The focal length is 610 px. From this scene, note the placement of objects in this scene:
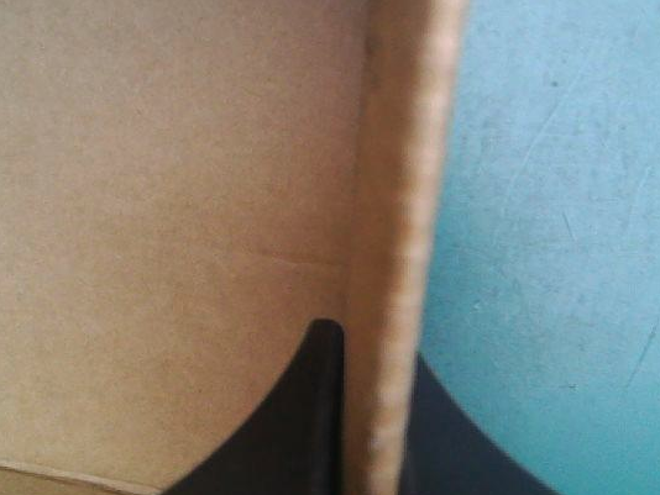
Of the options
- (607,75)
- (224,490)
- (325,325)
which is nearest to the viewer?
(224,490)

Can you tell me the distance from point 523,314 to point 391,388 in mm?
163

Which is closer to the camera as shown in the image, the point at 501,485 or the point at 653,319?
the point at 501,485

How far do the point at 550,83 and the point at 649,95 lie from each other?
36mm

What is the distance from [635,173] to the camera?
9.00 inches

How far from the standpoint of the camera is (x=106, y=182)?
0.193 meters

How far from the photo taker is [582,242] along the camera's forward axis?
0.235 m

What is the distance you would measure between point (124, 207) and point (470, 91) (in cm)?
13.4

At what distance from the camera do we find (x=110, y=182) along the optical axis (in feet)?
0.632

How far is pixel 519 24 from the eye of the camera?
0.743ft

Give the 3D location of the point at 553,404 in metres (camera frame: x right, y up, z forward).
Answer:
(0.088, -0.061, 0.244)

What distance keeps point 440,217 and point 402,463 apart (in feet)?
0.567

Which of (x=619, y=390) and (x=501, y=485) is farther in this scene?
(x=619, y=390)

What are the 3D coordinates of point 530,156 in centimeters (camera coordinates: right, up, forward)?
(7.8, 3.5, 23.2)

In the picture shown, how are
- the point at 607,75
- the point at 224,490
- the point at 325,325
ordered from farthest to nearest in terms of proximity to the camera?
the point at 607,75
the point at 325,325
the point at 224,490

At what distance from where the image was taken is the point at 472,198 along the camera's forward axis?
237 mm

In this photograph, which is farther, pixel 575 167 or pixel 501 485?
pixel 575 167

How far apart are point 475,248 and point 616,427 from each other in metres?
0.088

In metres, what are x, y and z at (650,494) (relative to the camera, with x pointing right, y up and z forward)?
(0.126, -0.096, 0.244)

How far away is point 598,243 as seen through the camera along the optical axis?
0.768 ft

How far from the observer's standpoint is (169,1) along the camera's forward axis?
7.00 inches

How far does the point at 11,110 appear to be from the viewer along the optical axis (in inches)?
7.49
